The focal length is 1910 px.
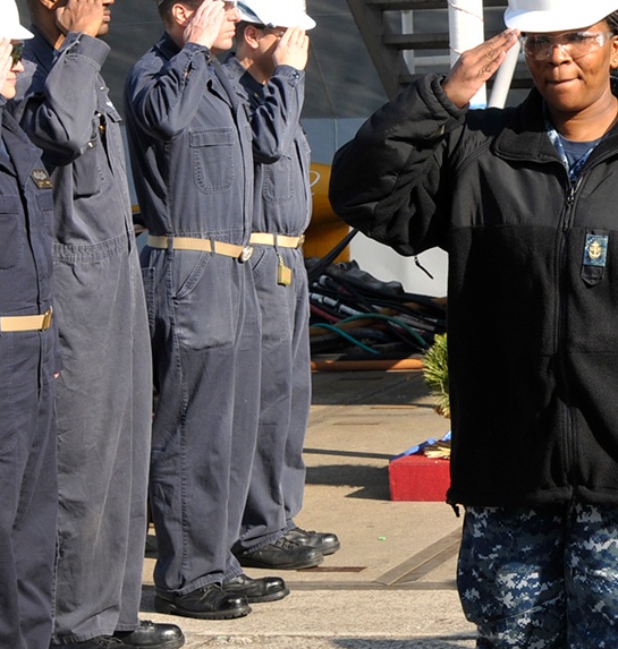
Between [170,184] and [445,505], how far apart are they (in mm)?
2403

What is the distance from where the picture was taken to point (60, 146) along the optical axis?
5.31 meters

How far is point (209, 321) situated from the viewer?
6.33 meters

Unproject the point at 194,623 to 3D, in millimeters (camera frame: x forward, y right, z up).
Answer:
(6202, -375, -979)

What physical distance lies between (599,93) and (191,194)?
2.82 m

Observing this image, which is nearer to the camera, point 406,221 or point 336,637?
point 406,221

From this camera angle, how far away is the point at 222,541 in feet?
20.8

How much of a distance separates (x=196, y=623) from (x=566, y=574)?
8.95 ft

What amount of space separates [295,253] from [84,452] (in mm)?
1991

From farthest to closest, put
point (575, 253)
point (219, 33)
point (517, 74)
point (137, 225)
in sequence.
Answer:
point (517, 74)
point (137, 225)
point (219, 33)
point (575, 253)

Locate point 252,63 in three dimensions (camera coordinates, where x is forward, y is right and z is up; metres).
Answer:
(7.22, -0.21, 0.98)

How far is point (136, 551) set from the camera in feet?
19.1

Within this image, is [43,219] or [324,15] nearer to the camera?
[43,219]

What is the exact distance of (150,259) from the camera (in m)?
6.42

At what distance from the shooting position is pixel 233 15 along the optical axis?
637cm

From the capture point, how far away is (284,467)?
7269 mm

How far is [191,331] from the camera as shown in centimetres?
631

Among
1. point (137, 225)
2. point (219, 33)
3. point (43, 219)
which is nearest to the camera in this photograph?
point (43, 219)

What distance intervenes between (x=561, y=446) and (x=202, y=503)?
9.47ft

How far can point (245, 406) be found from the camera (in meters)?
6.60

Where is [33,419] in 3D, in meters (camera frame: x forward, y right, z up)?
(5.08, -0.74, -0.25)

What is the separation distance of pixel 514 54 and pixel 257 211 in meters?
2.12

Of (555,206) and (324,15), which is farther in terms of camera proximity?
(324,15)
